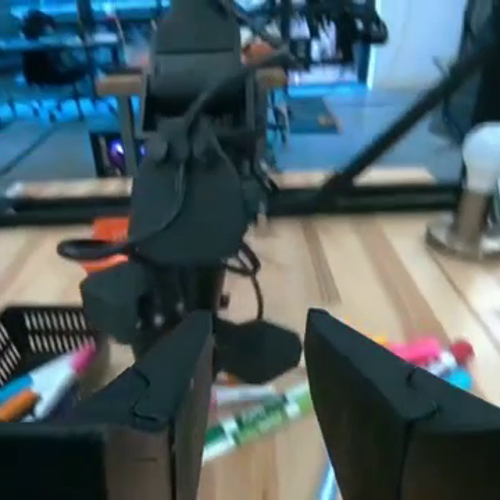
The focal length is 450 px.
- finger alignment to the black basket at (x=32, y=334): Left 191 mm; down 163 mm.
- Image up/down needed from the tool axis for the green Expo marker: Down.
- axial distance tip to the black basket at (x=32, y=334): 282 mm.
